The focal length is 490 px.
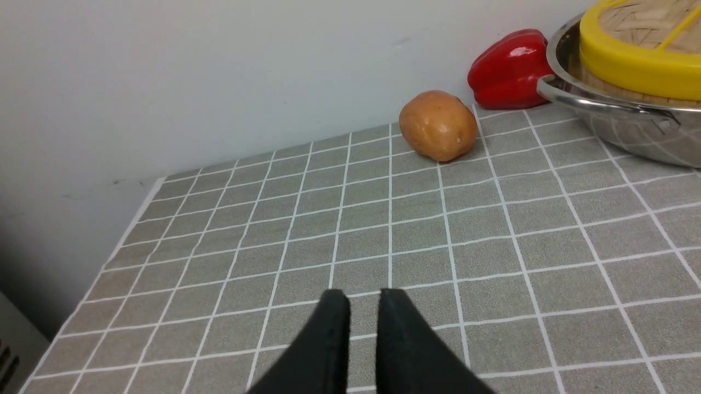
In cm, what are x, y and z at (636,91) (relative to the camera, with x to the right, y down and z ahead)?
(21.4, -8.5, 37.6)

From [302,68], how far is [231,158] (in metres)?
0.151

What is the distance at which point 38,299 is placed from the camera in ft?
2.517

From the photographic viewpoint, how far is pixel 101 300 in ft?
1.481

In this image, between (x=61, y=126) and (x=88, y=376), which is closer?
(x=88, y=376)

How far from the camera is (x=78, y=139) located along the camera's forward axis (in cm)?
60.8

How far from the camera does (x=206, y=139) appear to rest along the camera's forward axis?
23.85 inches

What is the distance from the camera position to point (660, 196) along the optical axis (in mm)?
374

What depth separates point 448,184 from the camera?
45.9cm

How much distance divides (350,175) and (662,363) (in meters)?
0.323

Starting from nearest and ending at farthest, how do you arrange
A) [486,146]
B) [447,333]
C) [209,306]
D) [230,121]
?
1. [447,333]
2. [209,306]
3. [486,146]
4. [230,121]

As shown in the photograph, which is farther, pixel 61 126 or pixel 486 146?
pixel 61 126

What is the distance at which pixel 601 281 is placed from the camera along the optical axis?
1.067ft

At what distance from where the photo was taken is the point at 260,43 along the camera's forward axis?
1.764ft

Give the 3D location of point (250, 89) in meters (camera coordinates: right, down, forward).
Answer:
(-0.118, -0.131, 0.568)

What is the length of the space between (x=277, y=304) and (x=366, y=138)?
0.835ft

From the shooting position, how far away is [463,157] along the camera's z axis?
1.599ft

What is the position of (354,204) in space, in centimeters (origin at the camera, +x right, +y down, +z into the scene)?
(0.1, 0.1, 47.2)

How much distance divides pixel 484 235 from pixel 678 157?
0.502 ft

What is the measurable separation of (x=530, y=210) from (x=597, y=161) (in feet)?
0.274

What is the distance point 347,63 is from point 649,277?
36.5 centimetres

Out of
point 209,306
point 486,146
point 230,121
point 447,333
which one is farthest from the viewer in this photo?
point 230,121
